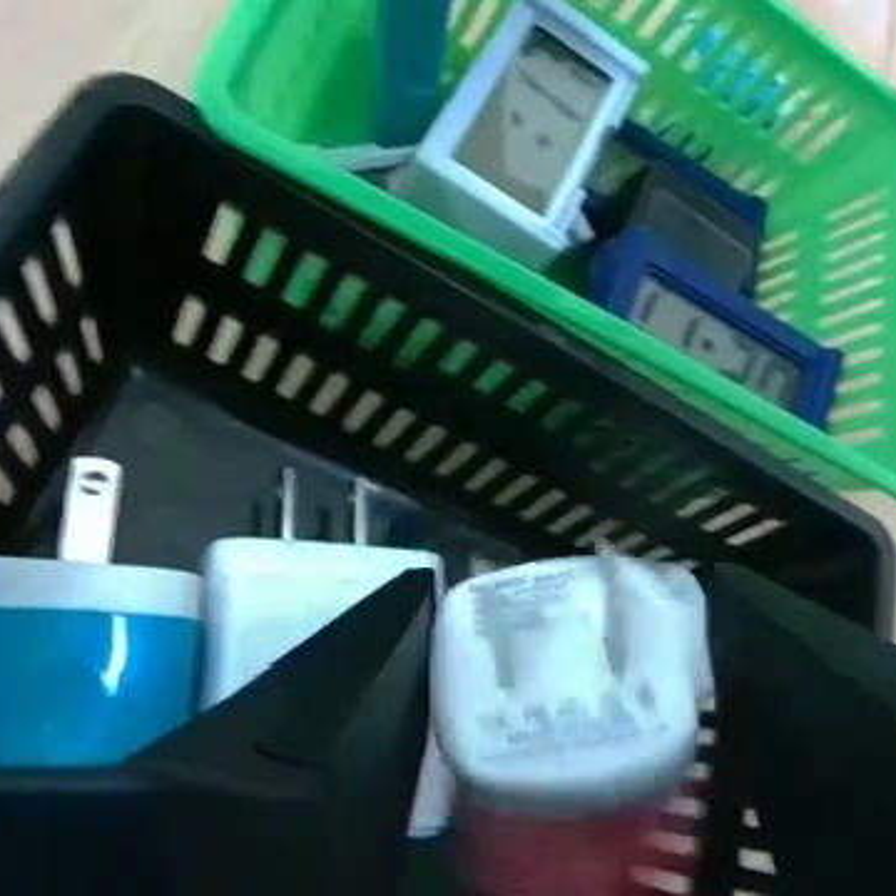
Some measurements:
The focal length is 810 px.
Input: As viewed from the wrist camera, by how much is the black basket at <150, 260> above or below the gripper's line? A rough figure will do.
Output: Move 41 mm up.
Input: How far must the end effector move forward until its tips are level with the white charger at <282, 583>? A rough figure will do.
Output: About 11 mm along the axis.
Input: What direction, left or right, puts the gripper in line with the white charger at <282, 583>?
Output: My answer: left.
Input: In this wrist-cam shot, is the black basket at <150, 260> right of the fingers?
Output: No.
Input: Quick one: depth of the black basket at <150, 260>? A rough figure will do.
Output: 126 mm.
